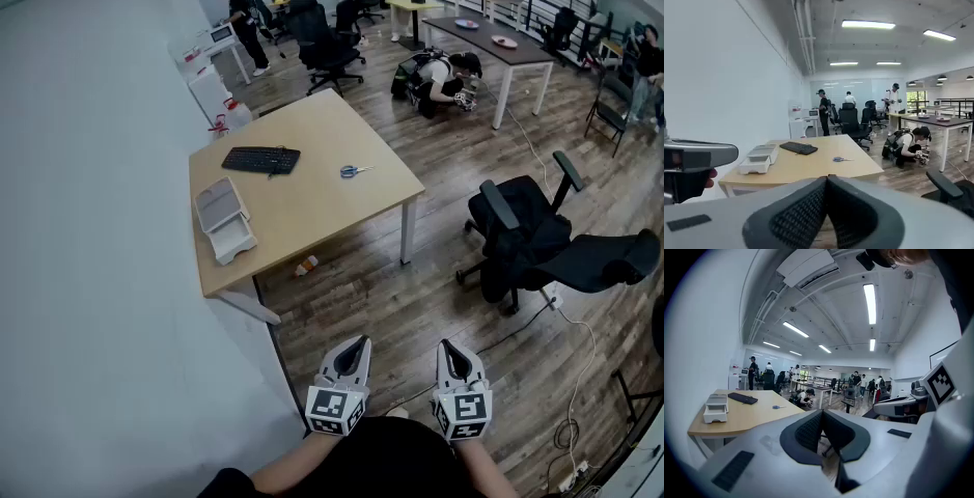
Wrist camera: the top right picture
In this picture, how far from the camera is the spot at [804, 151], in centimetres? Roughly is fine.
112
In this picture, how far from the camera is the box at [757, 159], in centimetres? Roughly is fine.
93
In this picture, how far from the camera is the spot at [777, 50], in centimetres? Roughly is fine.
207
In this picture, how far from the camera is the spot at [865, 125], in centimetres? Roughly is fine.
310
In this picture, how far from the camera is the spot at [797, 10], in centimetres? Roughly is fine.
168
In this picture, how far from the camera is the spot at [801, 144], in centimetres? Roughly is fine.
130
